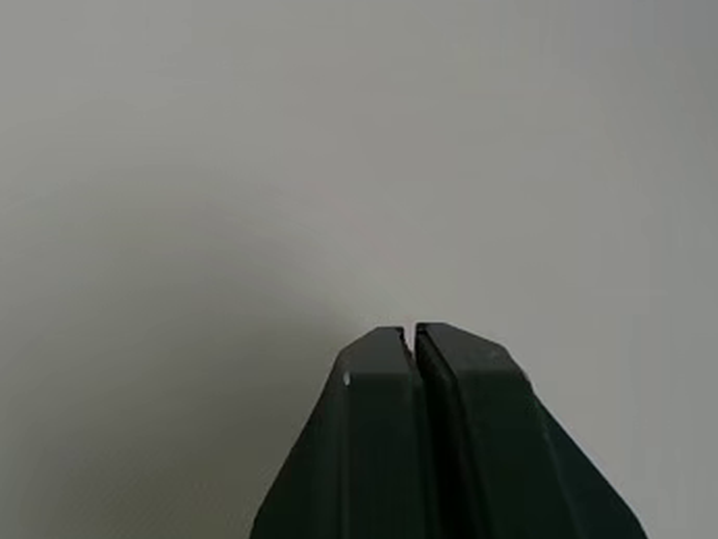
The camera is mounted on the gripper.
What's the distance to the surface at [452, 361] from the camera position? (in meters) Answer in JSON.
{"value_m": 0.078}

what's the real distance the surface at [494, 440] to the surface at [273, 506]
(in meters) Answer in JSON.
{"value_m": 0.019}

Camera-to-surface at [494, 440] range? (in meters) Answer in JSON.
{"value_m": 0.068}

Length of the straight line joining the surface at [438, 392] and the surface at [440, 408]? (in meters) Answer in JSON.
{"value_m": 0.002}

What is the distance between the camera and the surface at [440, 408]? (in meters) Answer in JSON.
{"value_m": 0.075}

